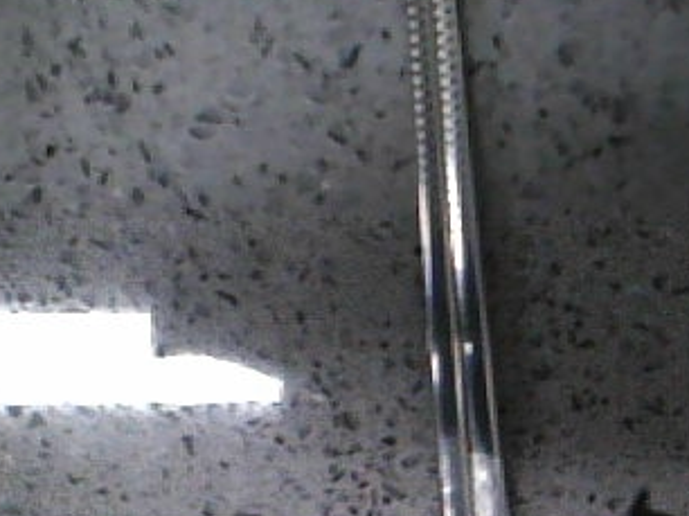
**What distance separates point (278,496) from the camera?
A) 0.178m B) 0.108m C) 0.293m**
A) 0.178m

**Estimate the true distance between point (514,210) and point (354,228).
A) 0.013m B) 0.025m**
B) 0.025m

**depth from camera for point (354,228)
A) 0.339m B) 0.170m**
B) 0.170m

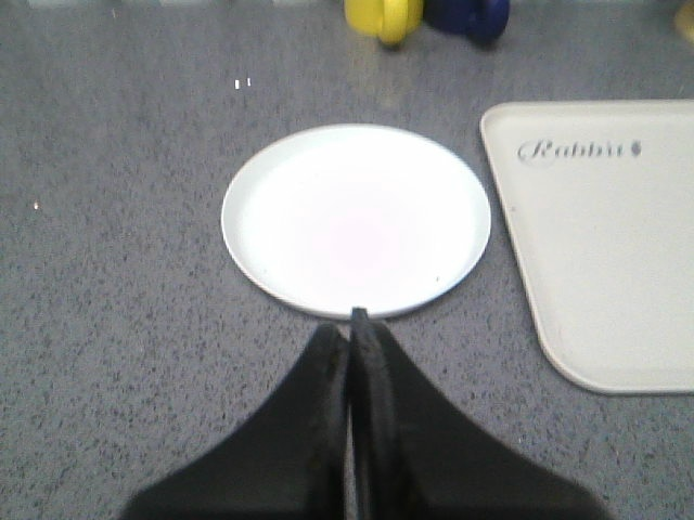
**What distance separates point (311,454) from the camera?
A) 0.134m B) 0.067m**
B) 0.067m

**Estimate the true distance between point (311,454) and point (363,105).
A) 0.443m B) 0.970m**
A) 0.443m

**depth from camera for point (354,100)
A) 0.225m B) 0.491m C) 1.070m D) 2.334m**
B) 0.491m

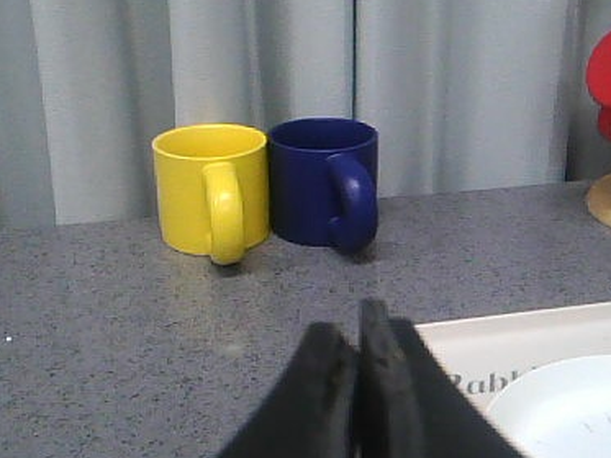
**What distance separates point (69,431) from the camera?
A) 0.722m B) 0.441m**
B) 0.441m

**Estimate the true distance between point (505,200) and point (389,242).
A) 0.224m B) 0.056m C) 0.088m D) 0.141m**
D) 0.141m

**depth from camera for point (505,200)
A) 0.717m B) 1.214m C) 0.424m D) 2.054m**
A) 0.717m

